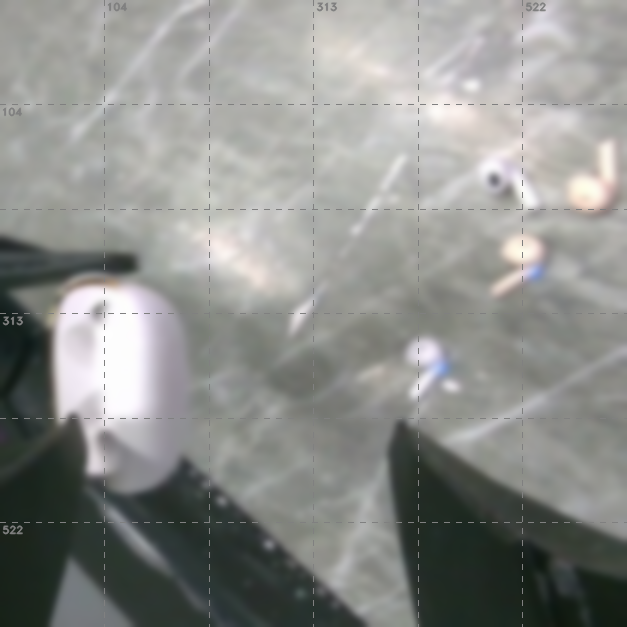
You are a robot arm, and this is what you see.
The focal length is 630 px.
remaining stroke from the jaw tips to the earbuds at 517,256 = 135 millimeters
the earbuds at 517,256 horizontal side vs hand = right
